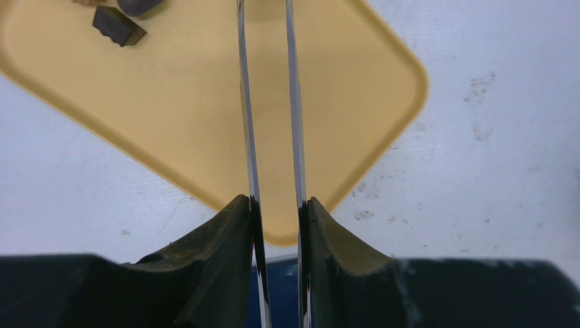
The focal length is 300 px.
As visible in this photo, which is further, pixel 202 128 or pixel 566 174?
pixel 566 174

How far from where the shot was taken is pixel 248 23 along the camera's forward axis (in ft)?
0.788

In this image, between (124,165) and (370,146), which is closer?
(124,165)

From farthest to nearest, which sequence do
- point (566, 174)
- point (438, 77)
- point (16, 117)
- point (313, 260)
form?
point (566, 174) → point (438, 77) → point (16, 117) → point (313, 260)

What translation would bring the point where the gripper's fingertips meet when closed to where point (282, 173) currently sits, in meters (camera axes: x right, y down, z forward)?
(0.000, -0.012, 0.136)

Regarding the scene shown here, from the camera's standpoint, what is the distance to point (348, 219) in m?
0.316

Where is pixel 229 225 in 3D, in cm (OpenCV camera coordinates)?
(-2.0, 2.0, 10.1)

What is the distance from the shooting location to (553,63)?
29.7cm

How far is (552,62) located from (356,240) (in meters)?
0.348

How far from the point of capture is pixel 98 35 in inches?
8.92

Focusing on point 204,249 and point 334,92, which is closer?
point 204,249

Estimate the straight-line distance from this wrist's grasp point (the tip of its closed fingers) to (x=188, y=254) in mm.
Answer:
76

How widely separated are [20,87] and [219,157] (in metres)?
0.158

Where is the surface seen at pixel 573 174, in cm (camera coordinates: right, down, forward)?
(33.7, 0.8, 34.6)

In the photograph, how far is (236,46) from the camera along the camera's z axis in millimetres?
244

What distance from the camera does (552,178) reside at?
34.3 cm

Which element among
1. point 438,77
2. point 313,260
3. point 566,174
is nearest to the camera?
point 313,260

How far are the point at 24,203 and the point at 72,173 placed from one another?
0.169 feet

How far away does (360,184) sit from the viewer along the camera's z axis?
1.002 feet

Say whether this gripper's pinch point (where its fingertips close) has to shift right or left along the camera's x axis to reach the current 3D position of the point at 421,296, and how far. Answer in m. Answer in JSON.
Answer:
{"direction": "right", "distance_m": 0.019}

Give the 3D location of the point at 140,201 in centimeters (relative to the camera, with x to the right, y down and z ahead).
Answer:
(-13.8, 3.2, 27.4)

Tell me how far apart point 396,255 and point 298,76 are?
232 mm

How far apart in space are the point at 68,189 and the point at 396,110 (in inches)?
12.17

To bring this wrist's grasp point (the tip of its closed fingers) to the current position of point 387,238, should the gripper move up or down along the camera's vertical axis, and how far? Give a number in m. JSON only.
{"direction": "down", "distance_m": 0.063}

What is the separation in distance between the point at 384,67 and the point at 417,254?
218mm

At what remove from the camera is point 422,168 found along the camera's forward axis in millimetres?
311

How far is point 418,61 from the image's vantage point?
262mm
